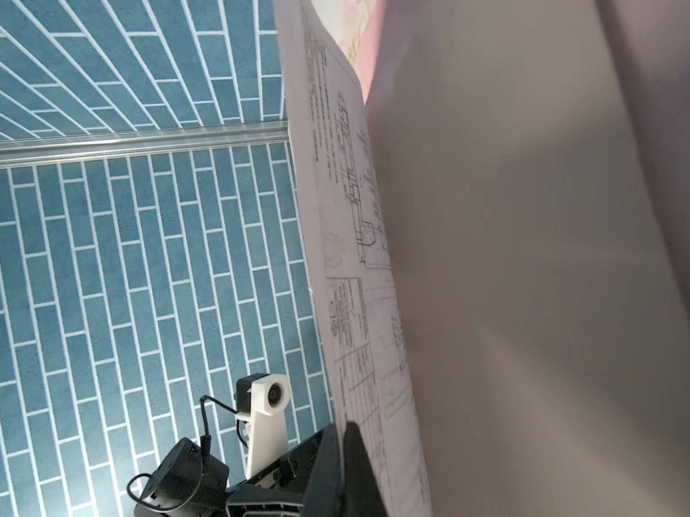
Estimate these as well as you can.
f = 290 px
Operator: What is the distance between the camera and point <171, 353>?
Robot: 590 millimetres
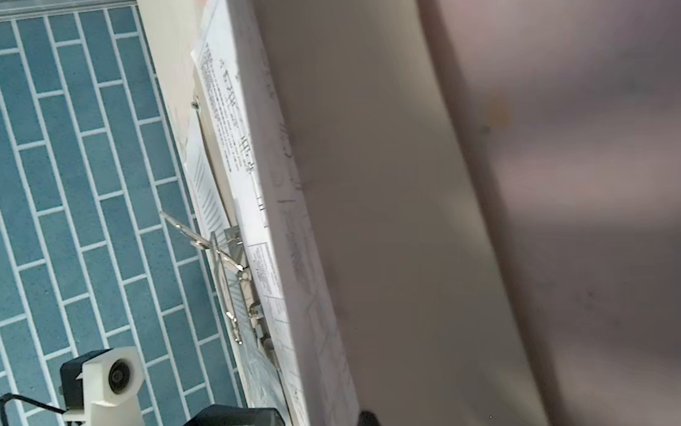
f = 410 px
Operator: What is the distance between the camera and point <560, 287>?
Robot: 72 millimetres
